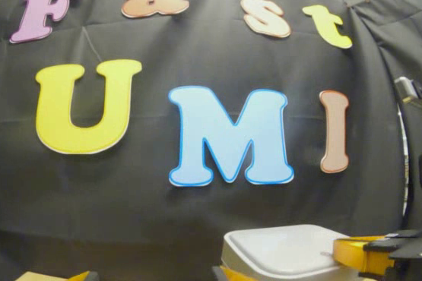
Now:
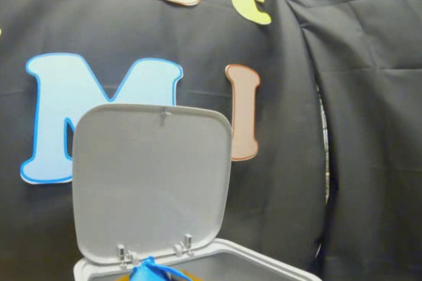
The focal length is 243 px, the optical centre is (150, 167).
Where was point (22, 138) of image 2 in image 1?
[168, 151]
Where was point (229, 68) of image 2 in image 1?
[322, 94]
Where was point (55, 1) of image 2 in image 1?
[177, 37]
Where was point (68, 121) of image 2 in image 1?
[204, 140]
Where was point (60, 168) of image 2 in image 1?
[199, 175]
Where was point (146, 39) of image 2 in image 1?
[255, 72]
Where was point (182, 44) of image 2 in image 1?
[283, 74]
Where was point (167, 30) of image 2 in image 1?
[270, 62]
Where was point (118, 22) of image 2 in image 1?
[233, 58]
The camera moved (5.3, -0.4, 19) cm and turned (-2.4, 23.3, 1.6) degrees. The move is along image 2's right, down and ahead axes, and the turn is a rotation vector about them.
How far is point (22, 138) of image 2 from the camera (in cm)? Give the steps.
Same point in image 1: (168, 151)
Lens distortion: too large to triangulate
Estimated depth: about 48.2 cm
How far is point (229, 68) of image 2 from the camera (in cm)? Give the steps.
Same point in image 1: (322, 94)
Lens distortion: too large to triangulate
Estimated depth: about 67.5 cm
